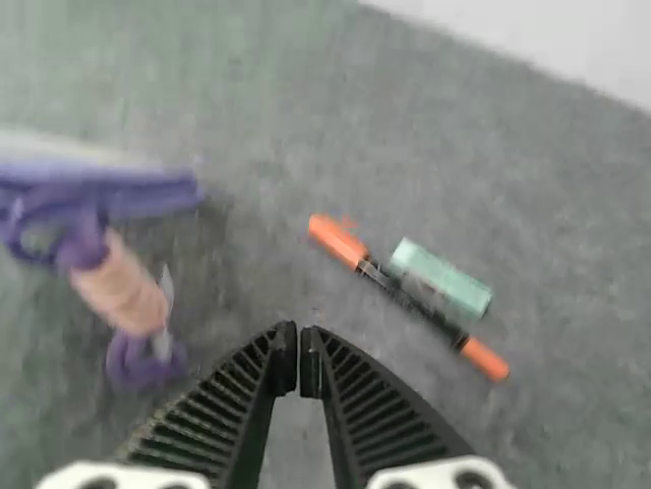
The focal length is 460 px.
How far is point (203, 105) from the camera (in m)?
0.338
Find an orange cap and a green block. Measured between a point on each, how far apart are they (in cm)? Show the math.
Orange cap: pixel (327, 229), depth ≈ 27.9 cm
Green block: pixel (464, 292), depth ≈ 26.4 cm
Difference across the image ≈ 8.8 cm
Depth difference = 27.9 - 26.4 = 1.5 cm
Total distance = sqrt(difference across the image^2 + depth difference^2) = sqrt(8.8^2 + 1.5^2) = 8.9 cm
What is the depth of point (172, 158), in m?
0.309
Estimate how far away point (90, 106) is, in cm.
32.6
